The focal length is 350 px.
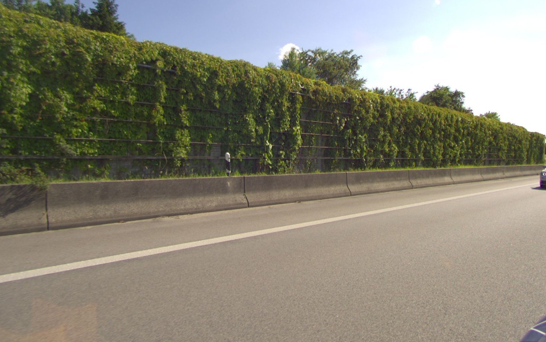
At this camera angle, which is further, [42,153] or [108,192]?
[42,153]

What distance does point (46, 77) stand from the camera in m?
8.14

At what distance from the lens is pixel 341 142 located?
52.8ft

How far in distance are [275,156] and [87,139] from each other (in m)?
6.56

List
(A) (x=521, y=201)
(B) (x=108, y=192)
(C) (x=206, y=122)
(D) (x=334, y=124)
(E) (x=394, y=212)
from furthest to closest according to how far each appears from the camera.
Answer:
1. (D) (x=334, y=124)
2. (A) (x=521, y=201)
3. (C) (x=206, y=122)
4. (E) (x=394, y=212)
5. (B) (x=108, y=192)

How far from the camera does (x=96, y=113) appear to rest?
9.07 m

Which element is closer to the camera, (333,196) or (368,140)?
(333,196)

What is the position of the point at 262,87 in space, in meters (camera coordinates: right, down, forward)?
(-0.37, -2.88, 12.29)

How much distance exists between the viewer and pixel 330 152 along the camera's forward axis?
51.5 feet

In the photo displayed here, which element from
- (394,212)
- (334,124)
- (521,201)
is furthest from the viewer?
(334,124)

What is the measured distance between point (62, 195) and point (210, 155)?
5.20 metres

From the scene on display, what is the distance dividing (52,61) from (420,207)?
413 inches

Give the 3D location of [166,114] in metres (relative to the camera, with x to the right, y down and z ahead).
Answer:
(-3.15, -1.61, 10.15)

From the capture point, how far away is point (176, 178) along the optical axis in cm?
871

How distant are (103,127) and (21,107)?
1.88 m

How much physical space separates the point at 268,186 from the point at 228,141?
220 centimetres

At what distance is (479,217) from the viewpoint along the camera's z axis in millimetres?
8805

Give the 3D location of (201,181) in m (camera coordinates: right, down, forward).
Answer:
(-1.89, 0.28, 9.22)

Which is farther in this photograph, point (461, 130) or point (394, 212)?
point (461, 130)

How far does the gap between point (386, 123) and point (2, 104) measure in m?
16.1

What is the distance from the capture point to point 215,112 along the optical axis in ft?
37.4

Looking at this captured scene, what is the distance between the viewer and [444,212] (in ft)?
31.4

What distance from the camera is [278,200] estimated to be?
1080 cm
